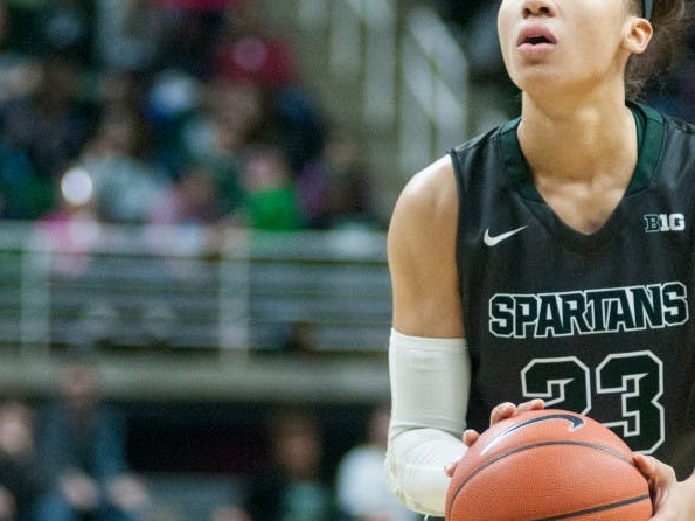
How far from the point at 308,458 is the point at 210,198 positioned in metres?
2.22

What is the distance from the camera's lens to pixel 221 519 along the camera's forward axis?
11301 millimetres

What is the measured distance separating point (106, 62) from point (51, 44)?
470 mm

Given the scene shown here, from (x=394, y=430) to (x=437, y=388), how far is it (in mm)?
167

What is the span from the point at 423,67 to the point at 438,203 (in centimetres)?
1118

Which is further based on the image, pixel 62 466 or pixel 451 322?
pixel 62 466

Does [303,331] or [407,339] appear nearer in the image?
[407,339]

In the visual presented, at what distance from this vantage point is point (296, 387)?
1334 cm

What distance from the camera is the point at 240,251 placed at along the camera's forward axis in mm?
13292

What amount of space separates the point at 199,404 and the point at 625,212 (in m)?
9.16

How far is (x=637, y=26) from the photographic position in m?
4.54

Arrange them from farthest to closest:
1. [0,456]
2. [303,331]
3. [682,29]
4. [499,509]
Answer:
[303,331] > [0,456] > [682,29] > [499,509]

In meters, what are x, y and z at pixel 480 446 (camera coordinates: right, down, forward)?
(0.29, 0.41, 4.19)

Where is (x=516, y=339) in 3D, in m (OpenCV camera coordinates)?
(0.41, 0.19, 4.60)

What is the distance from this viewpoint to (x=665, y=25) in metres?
4.82

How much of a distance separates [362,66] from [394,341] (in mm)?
11477

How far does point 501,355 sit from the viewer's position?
4637 millimetres

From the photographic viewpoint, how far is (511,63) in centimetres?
448

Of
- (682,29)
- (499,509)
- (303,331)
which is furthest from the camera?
(303,331)

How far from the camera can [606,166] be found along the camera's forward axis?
15.3 ft

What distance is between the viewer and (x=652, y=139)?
185 inches

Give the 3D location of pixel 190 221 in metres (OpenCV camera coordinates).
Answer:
(-1.10, -0.27, 13.30)
